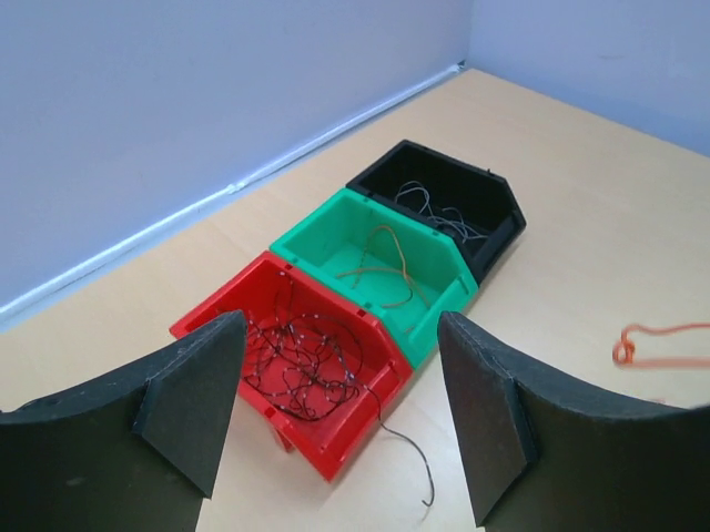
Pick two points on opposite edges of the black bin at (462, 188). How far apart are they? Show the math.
Physical size ≈ 18.0 cm
Opposite edges: (386, 154), (509, 244)
Size in pixels = √((509 − 386)² + (244 − 154)²) = 152 px
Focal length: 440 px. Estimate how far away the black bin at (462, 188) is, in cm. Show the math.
Distance = focal length × physical size / size in pixels = 440 × 18.0 / 152 = 52.1 cm
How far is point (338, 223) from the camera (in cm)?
49.5
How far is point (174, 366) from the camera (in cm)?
9.6
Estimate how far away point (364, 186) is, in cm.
50.2
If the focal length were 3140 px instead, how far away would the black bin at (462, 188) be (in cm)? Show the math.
Distance = focal length × physical size / size in pixels = 3140 × 18.0 / 152 = 371.8 cm
